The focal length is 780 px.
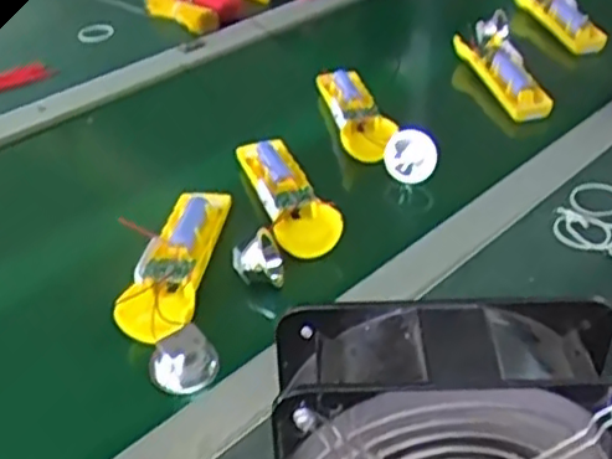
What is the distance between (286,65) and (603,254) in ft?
2.09

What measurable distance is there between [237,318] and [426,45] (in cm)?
75.9

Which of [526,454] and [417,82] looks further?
[417,82]

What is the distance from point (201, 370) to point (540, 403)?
0.26 metres

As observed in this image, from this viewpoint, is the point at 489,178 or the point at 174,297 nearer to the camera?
the point at 174,297

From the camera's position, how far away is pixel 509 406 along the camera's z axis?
29.5 cm

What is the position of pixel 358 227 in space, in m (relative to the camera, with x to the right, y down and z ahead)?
(0.053, -0.002, 0.783)

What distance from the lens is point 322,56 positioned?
1.18 metres

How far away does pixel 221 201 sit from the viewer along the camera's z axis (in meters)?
0.65

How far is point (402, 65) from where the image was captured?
1267 mm

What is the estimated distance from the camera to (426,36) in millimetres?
1208

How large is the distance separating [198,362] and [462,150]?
895 mm

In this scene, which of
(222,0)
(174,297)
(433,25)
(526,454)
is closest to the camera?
(526,454)

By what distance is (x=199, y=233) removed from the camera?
592 millimetres

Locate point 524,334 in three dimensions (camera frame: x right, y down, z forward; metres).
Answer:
(0.093, 0.045, 0.327)

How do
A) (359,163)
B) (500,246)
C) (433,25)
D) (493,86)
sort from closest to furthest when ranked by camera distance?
(500,246), (359,163), (493,86), (433,25)

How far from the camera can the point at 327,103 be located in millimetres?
799

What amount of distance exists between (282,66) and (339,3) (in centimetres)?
12.8

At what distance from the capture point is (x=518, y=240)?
637 mm

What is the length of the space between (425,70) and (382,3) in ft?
0.50

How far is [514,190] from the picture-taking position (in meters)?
1.02

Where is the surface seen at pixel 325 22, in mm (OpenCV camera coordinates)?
(29, -306, 1149)

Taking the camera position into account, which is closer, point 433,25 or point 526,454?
point 526,454
